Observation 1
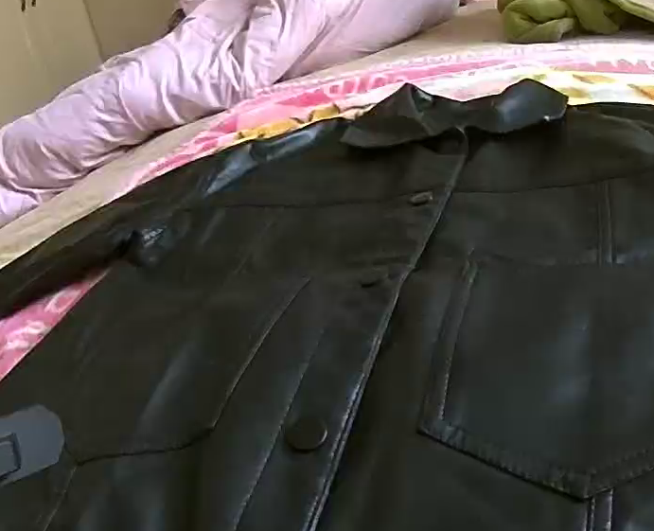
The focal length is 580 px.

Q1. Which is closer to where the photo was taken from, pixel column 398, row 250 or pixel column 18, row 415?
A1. Pixel column 18, row 415

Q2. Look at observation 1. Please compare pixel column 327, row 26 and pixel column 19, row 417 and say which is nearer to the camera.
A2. Pixel column 19, row 417

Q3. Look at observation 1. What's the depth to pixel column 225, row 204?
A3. ~481 mm

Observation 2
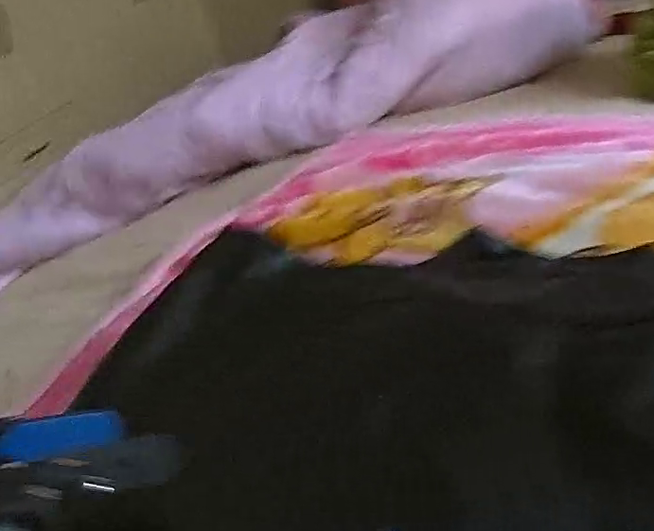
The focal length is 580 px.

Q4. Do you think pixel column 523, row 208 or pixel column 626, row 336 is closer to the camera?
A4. Pixel column 626, row 336

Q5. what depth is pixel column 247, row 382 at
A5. ~305 mm

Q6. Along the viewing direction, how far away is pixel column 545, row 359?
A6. ~239 mm

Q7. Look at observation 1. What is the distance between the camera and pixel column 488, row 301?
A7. ~269 mm

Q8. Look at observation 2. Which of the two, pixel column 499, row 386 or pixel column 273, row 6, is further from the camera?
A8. Pixel column 273, row 6

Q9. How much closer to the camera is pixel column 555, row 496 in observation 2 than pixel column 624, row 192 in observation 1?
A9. 152 mm

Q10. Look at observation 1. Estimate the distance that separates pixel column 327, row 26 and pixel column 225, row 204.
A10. ~702 mm

